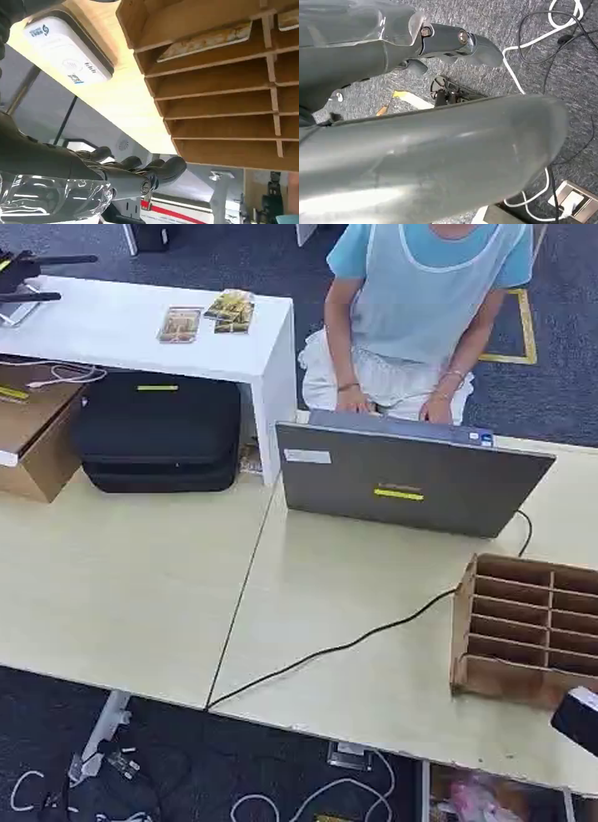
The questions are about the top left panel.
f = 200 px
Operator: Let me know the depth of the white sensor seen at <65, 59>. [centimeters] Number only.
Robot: 29.3
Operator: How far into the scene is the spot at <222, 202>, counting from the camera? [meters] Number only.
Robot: 3.166
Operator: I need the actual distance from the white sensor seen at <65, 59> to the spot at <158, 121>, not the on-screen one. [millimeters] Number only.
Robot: 257
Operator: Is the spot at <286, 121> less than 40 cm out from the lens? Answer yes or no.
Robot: Yes.
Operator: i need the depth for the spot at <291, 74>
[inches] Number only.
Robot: 5.9
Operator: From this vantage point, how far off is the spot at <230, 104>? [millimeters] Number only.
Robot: 186
